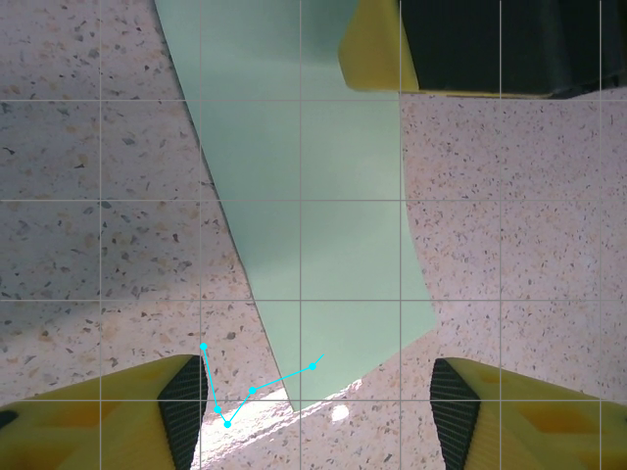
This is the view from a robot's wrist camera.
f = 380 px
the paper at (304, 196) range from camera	184 millimetres.
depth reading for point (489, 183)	243 millimetres.
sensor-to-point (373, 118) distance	204 millimetres.
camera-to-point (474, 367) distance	82 millimetres.
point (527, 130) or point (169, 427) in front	Point (169, 427).
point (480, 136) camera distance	240 millimetres.
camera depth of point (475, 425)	69 millimetres.
